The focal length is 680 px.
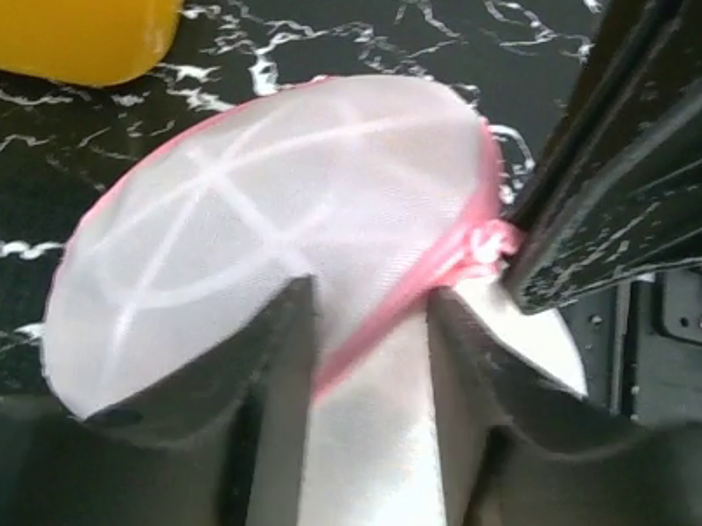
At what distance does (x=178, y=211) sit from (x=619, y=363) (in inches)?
12.23

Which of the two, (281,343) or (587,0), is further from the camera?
(587,0)

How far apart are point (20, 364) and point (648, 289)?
351 mm

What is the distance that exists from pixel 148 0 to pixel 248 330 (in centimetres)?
20.9

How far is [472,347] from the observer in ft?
0.343

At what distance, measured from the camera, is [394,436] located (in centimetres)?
15.2

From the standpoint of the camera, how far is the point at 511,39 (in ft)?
1.405

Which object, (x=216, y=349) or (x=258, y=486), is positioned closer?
(x=258, y=486)

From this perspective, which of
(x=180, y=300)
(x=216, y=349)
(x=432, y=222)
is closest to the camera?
(x=216, y=349)

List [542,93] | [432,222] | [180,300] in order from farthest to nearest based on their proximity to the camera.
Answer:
[542,93] → [180,300] → [432,222]

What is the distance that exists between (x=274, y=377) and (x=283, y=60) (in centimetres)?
31.9

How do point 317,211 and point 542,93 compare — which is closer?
point 317,211

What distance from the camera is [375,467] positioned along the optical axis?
15.4cm

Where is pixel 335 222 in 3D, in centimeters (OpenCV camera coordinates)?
(-0.4, -1.0, 16.7)

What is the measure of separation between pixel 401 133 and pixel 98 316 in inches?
3.78

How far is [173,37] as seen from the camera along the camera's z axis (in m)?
0.373

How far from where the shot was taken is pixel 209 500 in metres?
0.058

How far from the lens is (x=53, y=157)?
1.129ft

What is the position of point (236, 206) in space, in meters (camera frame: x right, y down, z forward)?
(-0.031, -0.016, 0.186)

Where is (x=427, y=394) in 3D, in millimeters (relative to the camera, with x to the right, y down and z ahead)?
(17, 29, 152)

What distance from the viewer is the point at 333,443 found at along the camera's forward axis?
0.157 m

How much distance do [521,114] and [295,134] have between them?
262 millimetres

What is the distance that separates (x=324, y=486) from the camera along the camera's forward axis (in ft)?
0.518
